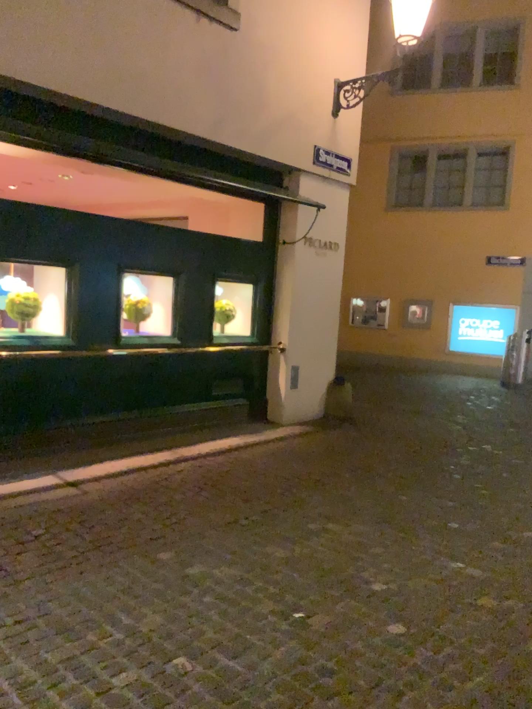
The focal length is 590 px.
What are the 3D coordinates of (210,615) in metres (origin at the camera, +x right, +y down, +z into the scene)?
(-0.26, 1.29, 2.87)

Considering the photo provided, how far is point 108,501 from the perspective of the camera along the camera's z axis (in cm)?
432

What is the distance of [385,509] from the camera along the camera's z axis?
14.6 feet

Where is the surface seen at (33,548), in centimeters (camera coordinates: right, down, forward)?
(-137, 119, 352)

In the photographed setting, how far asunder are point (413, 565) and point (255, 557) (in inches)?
36.8

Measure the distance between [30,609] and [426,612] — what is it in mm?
1943

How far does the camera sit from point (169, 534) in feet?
12.5

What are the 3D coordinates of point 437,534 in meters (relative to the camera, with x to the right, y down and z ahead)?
(1.16, 1.26, 4.00)

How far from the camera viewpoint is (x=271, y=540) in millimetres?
3812

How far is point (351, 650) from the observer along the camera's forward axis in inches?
103

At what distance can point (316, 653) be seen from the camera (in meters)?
2.58

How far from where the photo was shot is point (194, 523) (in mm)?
4031

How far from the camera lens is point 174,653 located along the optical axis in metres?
2.54

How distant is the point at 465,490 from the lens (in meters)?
4.93
